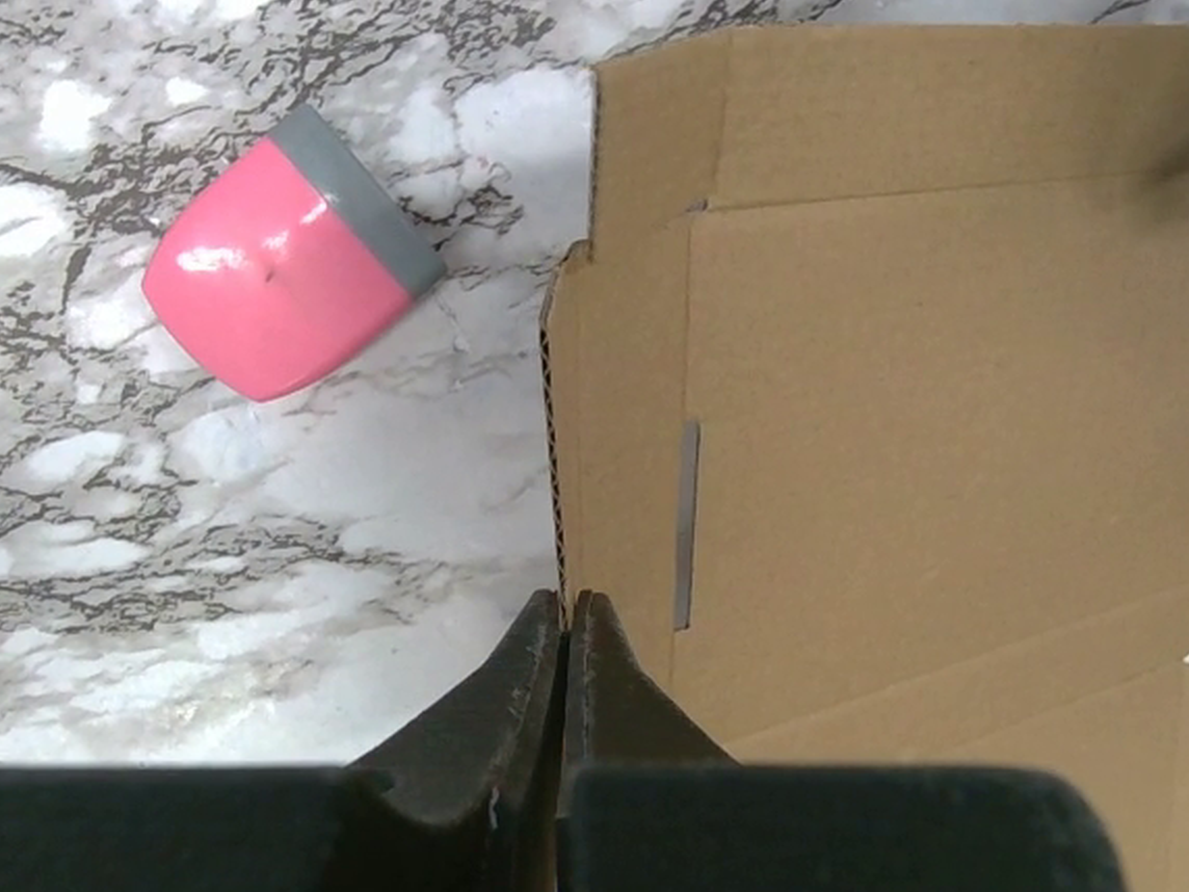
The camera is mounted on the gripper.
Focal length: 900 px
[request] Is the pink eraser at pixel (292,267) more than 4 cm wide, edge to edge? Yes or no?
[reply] Yes.
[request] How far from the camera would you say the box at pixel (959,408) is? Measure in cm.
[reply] 20.5
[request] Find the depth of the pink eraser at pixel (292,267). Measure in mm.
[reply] 181
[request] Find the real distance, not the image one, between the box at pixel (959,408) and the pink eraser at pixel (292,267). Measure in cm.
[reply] 14.8
